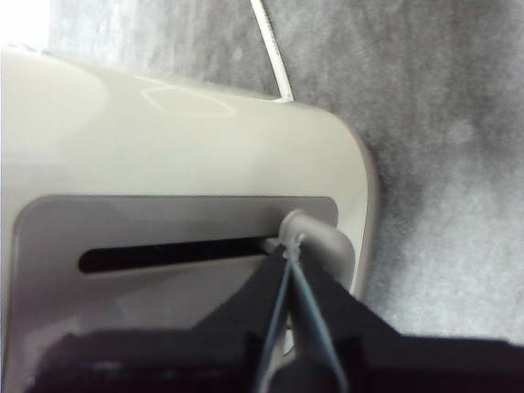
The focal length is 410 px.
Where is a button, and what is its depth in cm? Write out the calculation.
Location: (311, 237)
Edge pixels: (283, 219), (354, 267)
Size in the image = sqrt((354 - 283)**2 + (267 - 219)**2) = 86 px
Physical size ~ 3.0 cm
Depth = focal length * physical size / size in the image = 410 * 3.0 / 86 = 14.3 cm
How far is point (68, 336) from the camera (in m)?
0.104
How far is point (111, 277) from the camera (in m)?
0.109
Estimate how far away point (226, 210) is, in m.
0.130
